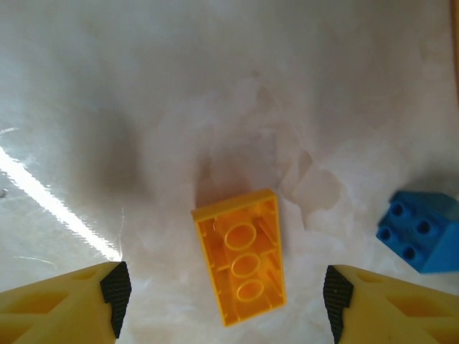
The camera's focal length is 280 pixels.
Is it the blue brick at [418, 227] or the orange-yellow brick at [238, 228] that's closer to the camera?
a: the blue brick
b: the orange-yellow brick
b: the orange-yellow brick
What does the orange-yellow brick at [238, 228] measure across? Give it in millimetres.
31mm
